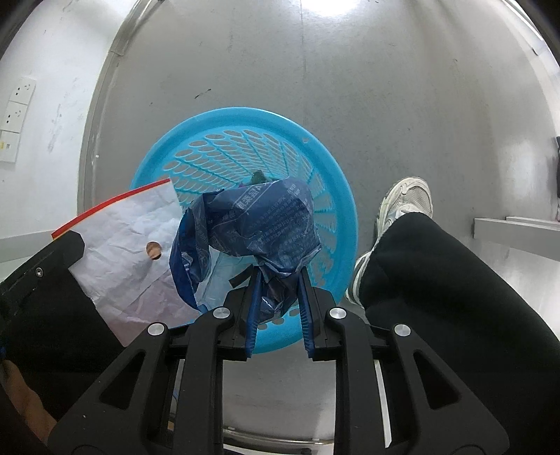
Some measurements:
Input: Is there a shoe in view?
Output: Yes, a light-coloured shoe is on the floor.
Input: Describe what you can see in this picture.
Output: A black gripper reaches over a round turquoise basket on a grey floor, with a crumpled dark blue item and a white bag-like item with a red edge at the basket, and a person's shoe and dark clothing nearby.
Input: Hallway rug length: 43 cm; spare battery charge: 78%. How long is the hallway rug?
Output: 43 cm
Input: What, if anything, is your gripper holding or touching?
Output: It appears to be holding a crumpled, dark blue piece of soft material.
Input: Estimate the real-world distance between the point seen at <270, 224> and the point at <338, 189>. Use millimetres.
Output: About 90 millimeters
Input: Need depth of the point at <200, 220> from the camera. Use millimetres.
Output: About 109 millimeters
